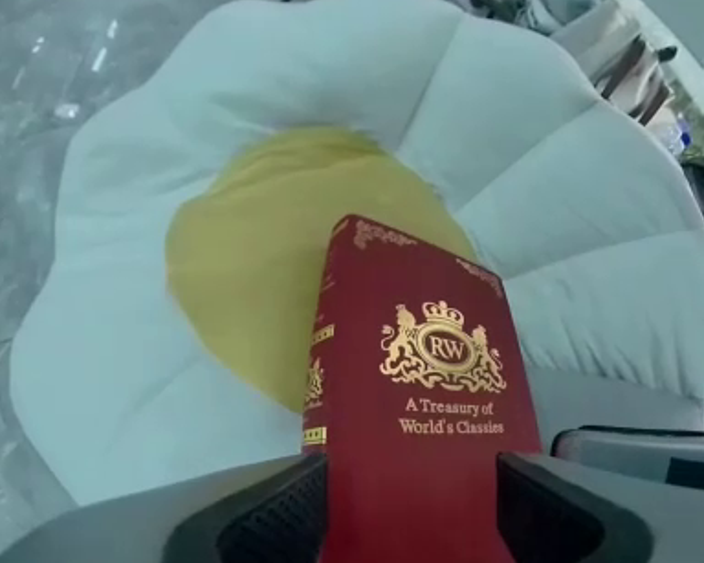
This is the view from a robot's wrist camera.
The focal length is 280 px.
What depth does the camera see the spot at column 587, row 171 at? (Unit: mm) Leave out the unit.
287

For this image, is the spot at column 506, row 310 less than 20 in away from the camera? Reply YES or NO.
YES

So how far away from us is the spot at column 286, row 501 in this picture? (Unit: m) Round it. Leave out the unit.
0.06

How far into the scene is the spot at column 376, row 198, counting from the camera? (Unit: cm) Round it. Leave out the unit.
31

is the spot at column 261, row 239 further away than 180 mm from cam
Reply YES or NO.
YES

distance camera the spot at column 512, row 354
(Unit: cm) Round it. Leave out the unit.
20

